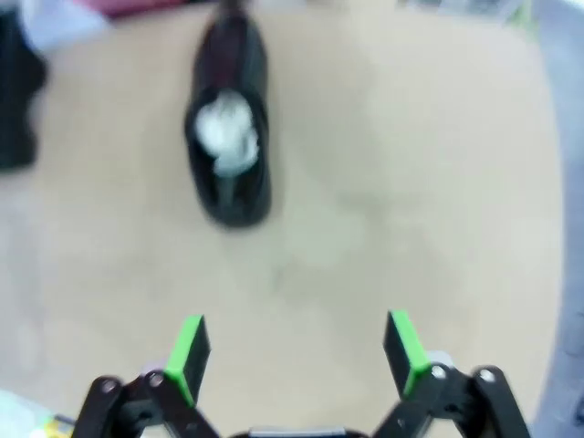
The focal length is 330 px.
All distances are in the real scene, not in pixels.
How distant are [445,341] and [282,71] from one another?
370 millimetres

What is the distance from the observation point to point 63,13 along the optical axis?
129.5cm

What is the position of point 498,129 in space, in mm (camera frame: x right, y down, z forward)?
(260, -122, 348)

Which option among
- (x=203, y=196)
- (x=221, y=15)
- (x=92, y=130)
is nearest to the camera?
(x=203, y=196)

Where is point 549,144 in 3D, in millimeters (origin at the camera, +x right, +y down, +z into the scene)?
(352, -111, 345)

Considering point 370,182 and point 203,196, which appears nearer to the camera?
point 203,196

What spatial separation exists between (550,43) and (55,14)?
2272mm

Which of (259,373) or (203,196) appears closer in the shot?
(203,196)

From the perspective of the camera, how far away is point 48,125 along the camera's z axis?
365 mm

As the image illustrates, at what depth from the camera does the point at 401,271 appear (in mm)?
349

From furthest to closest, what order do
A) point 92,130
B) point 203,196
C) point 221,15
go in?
point 92,130, point 221,15, point 203,196

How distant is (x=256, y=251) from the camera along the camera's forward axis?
354 millimetres

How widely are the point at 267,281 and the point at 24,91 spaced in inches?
16.43

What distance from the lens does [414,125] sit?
1.154 feet

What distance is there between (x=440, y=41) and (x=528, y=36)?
0.18 metres

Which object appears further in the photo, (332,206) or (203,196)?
(332,206)

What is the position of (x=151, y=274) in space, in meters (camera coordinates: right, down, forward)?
(-0.163, 0.056, 0.358)

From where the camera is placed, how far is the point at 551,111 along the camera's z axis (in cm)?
34.6

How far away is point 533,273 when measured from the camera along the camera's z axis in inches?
13.54

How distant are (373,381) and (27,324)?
489 millimetres

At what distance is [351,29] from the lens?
0.36m

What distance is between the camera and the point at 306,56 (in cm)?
35.7

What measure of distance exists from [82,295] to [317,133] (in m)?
0.35
